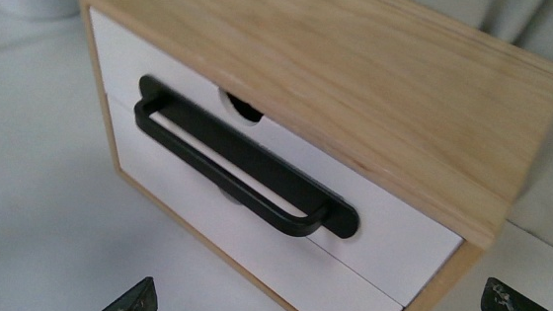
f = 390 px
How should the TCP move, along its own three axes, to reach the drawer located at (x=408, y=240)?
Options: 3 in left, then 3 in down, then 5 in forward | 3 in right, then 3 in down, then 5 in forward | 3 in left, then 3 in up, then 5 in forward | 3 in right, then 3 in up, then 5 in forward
3 in right, then 3 in down, then 5 in forward
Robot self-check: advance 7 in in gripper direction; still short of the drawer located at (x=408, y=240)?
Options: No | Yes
No
